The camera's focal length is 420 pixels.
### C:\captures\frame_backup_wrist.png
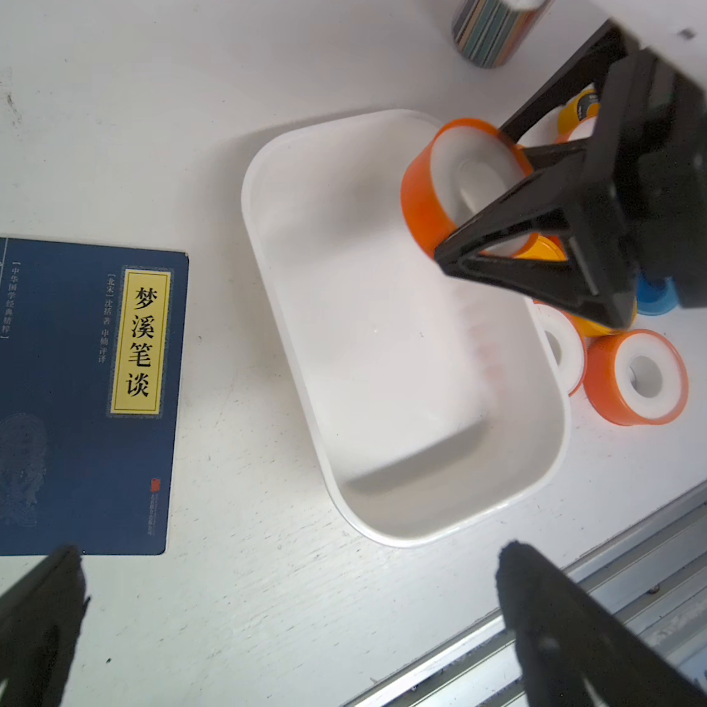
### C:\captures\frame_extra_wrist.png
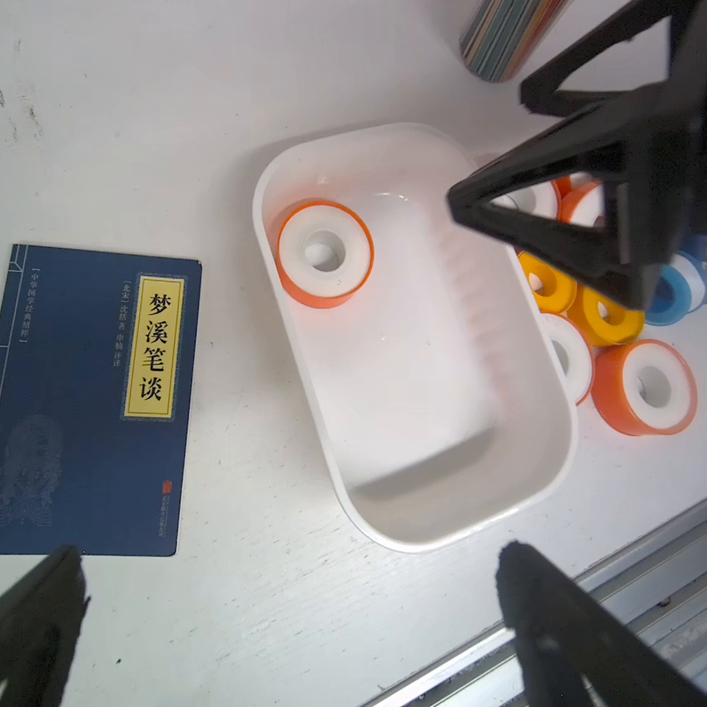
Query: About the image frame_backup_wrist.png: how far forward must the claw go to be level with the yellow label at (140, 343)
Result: roughly 181 mm
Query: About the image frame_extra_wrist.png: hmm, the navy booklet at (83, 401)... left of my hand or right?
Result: left
